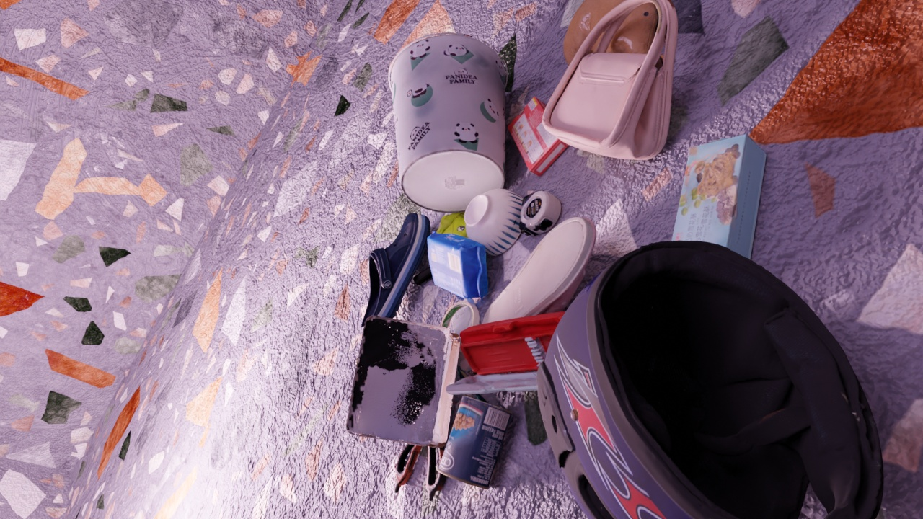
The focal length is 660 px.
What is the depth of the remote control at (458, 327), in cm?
107.6
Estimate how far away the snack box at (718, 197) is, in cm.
76.9
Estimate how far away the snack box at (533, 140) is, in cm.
114.5
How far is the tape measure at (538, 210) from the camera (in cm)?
104.5
